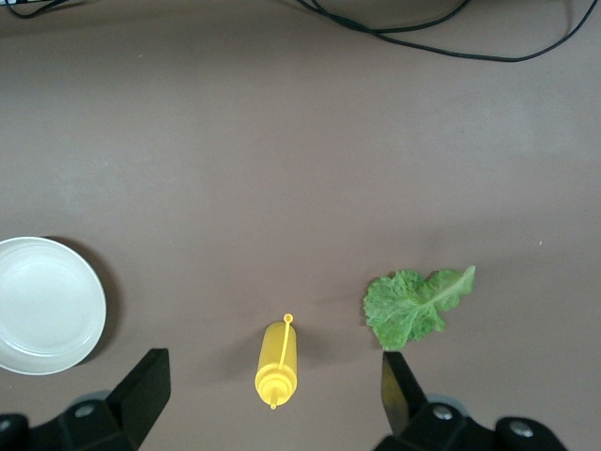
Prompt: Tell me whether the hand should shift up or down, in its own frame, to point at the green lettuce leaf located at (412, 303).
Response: down

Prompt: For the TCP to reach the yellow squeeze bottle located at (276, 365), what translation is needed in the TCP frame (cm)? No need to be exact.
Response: left by 2 cm, down by 13 cm, forward by 24 cm

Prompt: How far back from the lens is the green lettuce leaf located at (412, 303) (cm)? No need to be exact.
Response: 53 cm

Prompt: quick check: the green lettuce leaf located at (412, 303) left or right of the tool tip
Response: right

